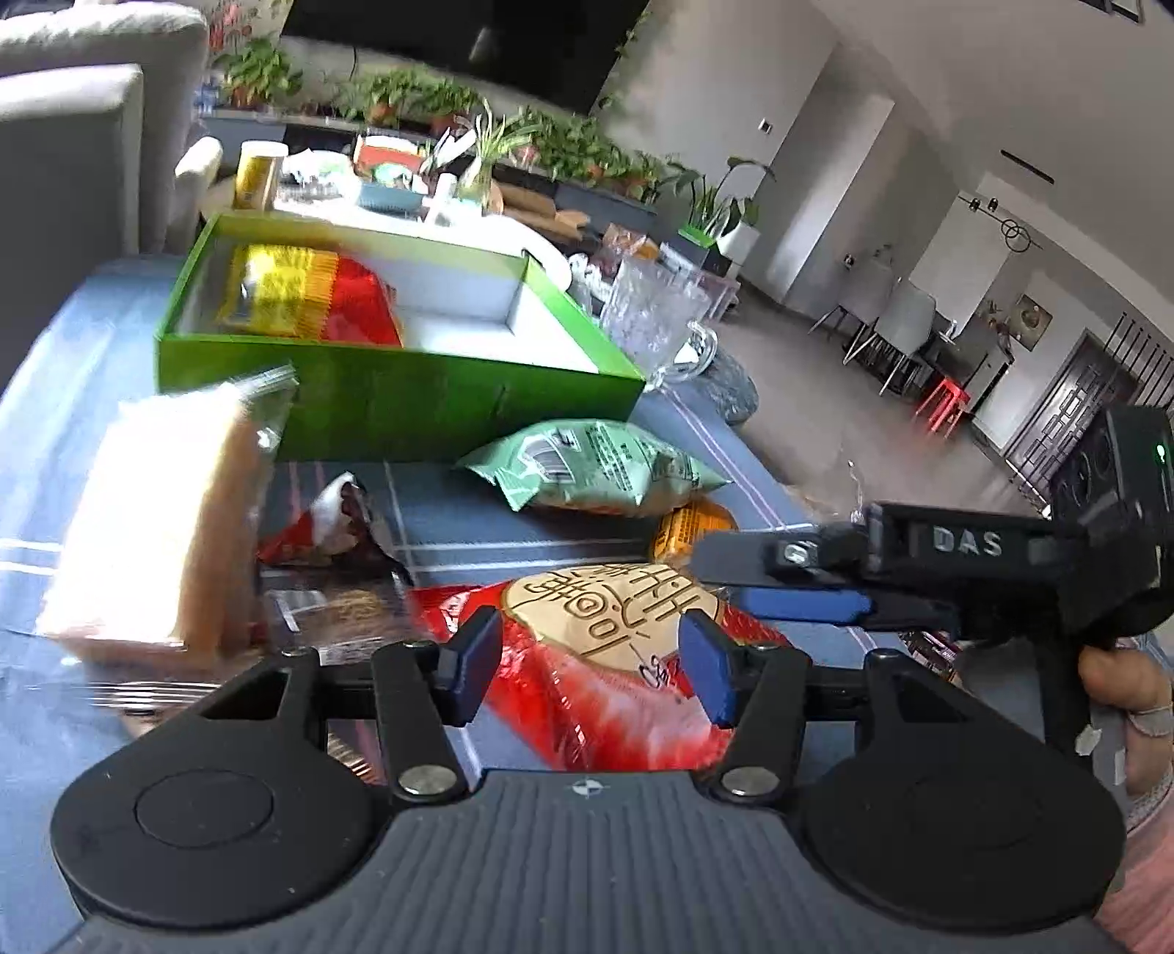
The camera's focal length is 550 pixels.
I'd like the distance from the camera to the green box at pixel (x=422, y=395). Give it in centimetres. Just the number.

26.6

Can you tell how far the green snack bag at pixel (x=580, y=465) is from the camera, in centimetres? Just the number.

26.7

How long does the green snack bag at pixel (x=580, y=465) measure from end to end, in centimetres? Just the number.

14.0

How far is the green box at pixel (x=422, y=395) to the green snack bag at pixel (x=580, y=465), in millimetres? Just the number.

87

